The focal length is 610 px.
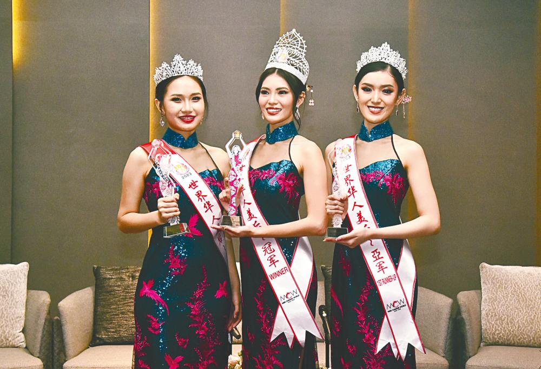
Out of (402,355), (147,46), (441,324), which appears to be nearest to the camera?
(402,355)

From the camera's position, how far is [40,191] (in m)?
3.83

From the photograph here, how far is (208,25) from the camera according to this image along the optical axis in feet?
12.5

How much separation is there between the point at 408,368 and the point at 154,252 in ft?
3.28

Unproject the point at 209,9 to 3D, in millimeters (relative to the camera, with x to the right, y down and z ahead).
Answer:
(-384, -1103, 3834)

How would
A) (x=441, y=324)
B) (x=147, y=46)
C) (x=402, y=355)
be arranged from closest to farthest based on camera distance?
1. (x=402, y=355)
2. (x=441, y=324)
3. (x=147, y=46)

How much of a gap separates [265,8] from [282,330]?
7.65ft

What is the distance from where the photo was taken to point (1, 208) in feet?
12.2

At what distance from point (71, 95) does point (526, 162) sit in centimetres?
290

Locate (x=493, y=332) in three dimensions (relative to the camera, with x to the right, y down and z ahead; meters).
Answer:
(1.22, 0.81, 3.33)

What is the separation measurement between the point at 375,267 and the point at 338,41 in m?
2.05

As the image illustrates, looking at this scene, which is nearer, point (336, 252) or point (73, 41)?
point (336, 252)

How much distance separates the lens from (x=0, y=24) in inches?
146

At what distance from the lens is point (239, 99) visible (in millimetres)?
3826

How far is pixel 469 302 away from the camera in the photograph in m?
3.38

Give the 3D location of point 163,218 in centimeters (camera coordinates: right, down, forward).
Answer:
(-38, 12, 216)

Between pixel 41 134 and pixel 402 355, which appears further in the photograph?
pixel 41 134

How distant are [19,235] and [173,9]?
5.67ft

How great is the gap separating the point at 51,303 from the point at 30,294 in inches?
20.2

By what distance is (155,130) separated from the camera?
388 cm

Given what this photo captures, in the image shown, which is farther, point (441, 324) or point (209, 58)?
point (209, 58)

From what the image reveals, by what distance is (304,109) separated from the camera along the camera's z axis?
3855mm

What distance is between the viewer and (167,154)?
226 centimetres
